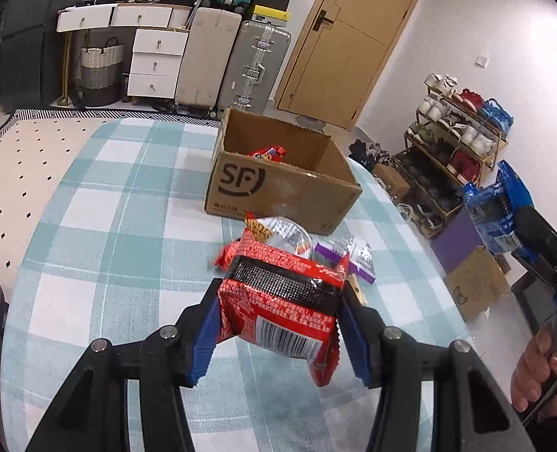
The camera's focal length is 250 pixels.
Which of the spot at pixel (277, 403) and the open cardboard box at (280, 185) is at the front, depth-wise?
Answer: The spot at pixel (277, 403) is nearer the lens.
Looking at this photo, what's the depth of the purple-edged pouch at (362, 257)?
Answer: Looks like 29.5cm.
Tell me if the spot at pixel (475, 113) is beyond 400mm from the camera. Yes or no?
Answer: Yes
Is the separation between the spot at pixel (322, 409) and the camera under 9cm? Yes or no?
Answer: No
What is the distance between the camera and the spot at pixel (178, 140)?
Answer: Roughly 44.7cm.
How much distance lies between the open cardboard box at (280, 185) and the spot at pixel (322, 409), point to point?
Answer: It comes to 26.5cm.
